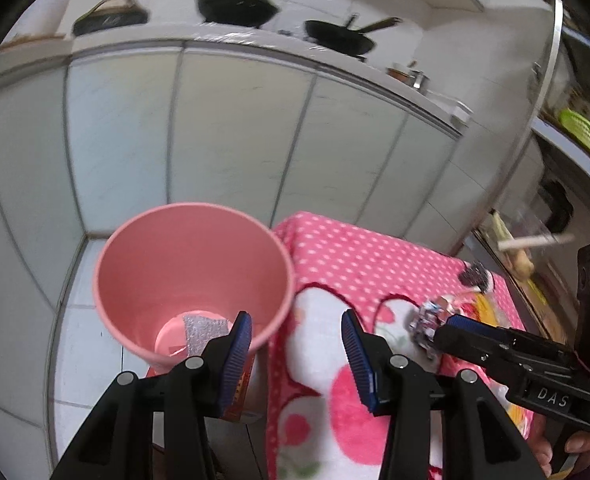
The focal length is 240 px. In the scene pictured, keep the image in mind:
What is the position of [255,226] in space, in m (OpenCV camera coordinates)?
(-0.051, -0.018, 0.313)

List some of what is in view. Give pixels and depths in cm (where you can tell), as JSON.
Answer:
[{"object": "silver wrapper", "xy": [203, 330]}, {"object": "pink bin", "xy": [189, 271], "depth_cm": 36.3}, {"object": "pink dotted cloth", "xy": [362, 264], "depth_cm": 32.2}, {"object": "red packet", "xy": [240, 386]}]

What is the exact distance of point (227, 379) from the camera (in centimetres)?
7.4

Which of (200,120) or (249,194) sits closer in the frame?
(200,120)

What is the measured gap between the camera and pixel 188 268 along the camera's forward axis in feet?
1.181

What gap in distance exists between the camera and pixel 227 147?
2.320ft

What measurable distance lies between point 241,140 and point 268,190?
21.7cm

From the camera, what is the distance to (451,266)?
15.27 inches

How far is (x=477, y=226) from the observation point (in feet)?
1.748

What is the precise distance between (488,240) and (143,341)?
0.784m

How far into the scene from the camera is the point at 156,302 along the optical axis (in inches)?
13.49

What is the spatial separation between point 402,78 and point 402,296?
1.207 metres

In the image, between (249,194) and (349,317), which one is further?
(249,194)

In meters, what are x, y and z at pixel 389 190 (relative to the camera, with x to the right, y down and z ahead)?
(0.420, -0.227, 1.020)

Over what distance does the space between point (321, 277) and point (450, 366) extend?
0.204 m

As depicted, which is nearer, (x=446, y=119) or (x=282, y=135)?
(x=282, y=135)

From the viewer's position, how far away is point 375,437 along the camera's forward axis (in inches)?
5.92

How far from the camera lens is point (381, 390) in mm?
64
